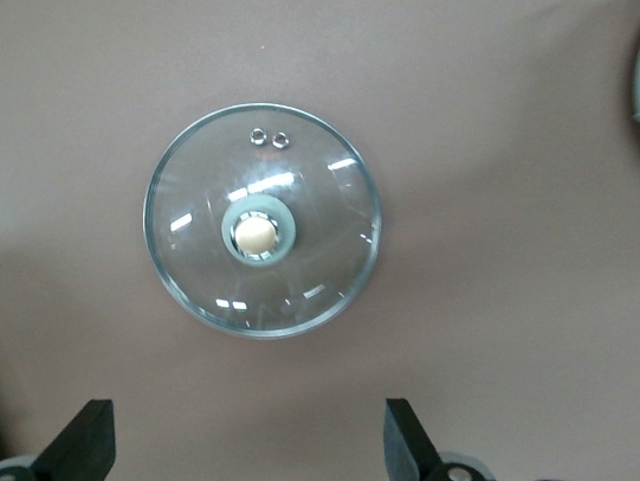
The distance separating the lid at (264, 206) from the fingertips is 29.2 cm.
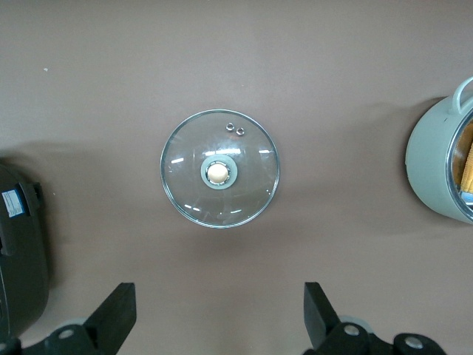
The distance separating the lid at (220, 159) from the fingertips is 40.7 cm.
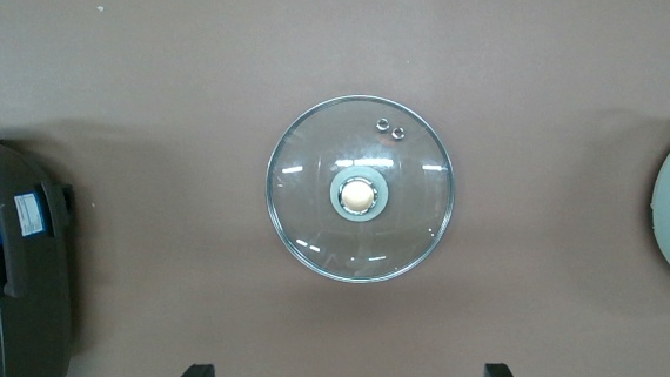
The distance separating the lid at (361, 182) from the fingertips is 38.9 cm.
